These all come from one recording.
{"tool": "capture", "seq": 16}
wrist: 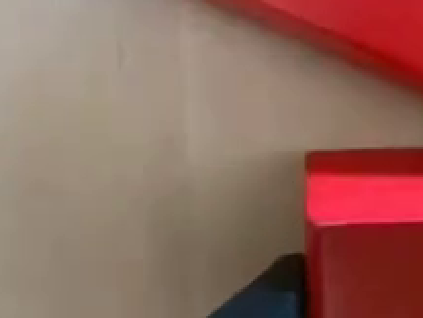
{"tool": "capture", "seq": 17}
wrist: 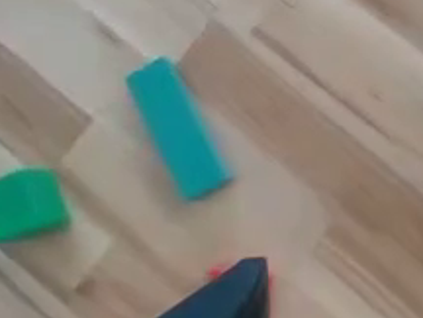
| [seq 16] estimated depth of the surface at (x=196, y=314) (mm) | 111 |
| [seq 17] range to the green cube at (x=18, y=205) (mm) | 343 |
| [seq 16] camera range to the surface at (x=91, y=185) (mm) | 113 |
